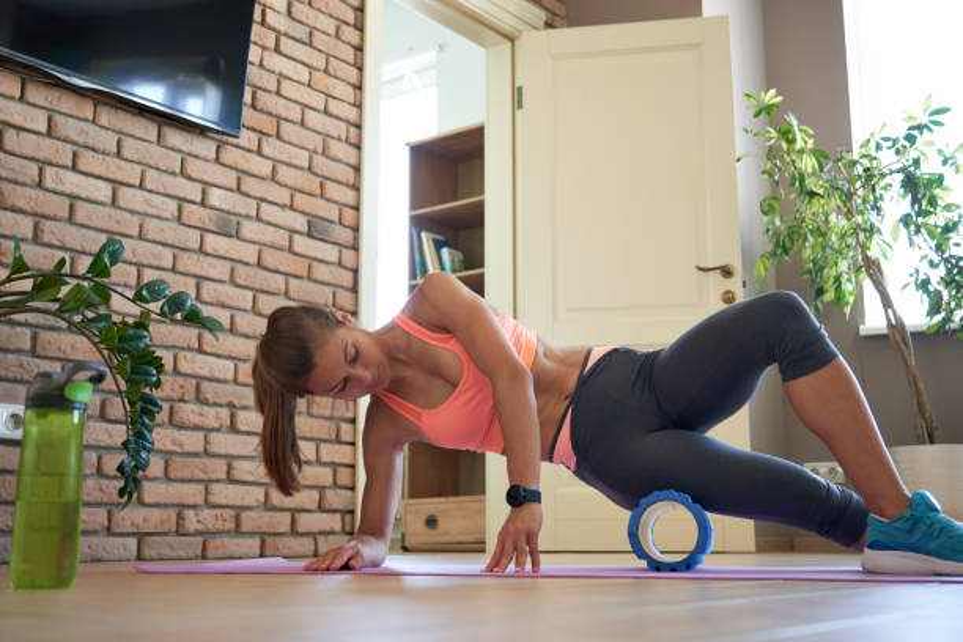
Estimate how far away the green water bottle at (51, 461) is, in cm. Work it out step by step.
Edges: (68, 364), (36, 589)
Actual size ≈ 26.6 cm
Size in pixels = √((68 - 36)² + (589 - 364)²) = 227 px
Focal length ≈ 950 px
Depth = focal length × actual size / size in pixels = 950 × 26.6 / 227 = 111.3 cm
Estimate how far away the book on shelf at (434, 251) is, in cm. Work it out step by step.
Edges: (423, 230), (430, 273)
Actual size ≈ 21.3 cm
Size in pixels = √((430 - 423)² + (273 - 230)²) = 44 px
Depth = focal length × actual size / size in pixels = 950 × 21.3 / 44 = 459.9 cm
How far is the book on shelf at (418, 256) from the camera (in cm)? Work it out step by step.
Edges: (414, 226), (420, 279)
Actual size ≈ 26.2 cm
Size in pixels = √((420 - 414)² + (279 - 226)²) = 53 px
Depth = focal length × actual size / size in pixels = 950 × 26.2 / 53 = 469.6 cm
